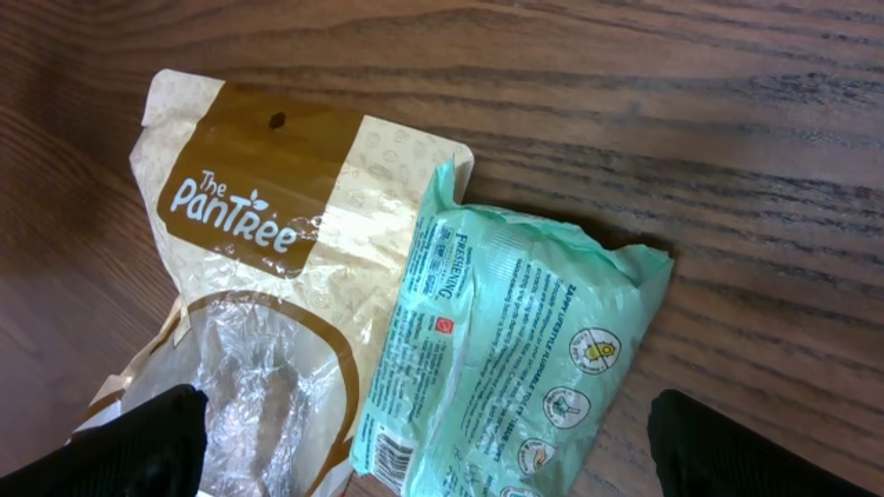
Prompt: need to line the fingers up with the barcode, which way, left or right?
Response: Left.

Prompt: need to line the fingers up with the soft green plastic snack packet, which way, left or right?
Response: Right.

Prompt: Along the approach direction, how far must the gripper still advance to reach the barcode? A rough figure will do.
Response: 4 centimeters.

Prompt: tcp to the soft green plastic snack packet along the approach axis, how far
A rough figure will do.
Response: 3 centimeters.

